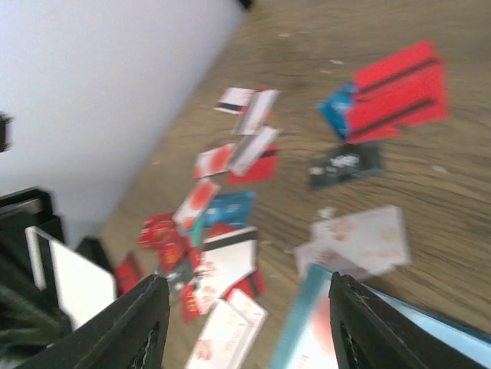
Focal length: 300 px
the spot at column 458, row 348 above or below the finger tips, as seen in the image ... Below.
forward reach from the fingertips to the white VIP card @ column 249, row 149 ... 14.5 inches.
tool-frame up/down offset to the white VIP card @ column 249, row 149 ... 3.0 inches down.
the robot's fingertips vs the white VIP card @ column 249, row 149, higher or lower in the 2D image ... Lower.
